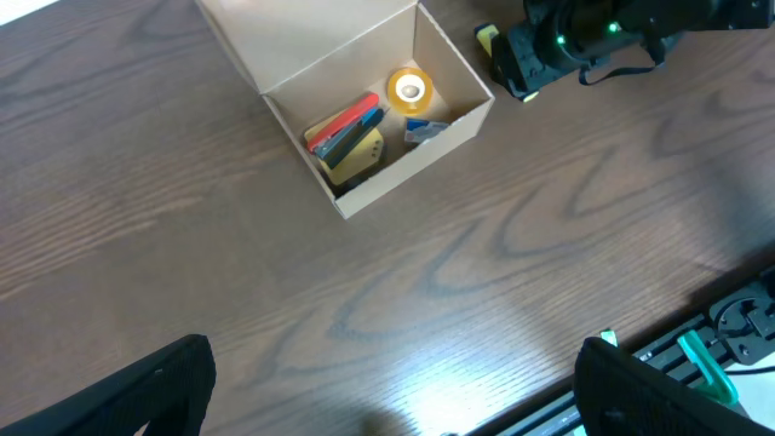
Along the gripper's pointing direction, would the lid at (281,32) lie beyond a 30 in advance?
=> no
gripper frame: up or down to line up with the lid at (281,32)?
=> It's up.
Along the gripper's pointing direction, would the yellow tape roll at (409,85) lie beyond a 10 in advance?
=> yes
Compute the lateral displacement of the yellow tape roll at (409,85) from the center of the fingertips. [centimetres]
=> Looks like 2.4 cm right.
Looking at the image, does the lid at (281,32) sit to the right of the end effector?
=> no
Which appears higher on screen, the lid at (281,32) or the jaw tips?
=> In the image, the lid at (281,32) appears higher than the jaw tips.
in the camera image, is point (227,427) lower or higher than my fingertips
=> In the camera image, point (227,427) appears lower than the fingertips.
